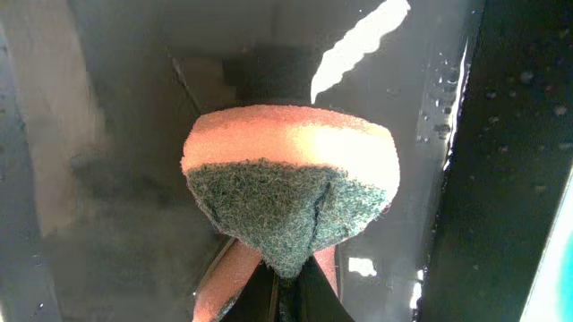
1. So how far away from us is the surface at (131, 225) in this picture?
It's 11 centimetres away.
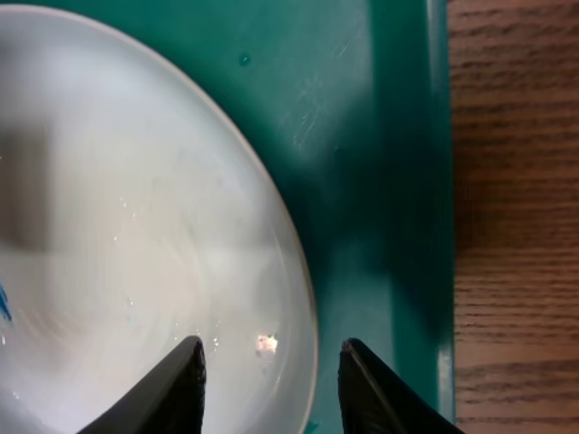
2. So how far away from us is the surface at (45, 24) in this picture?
It's 11 centimetres away.
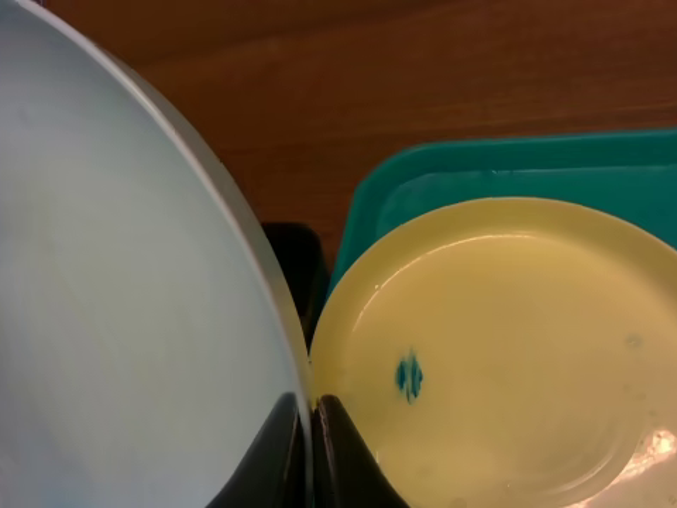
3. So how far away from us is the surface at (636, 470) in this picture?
It's 19 centimetres away.
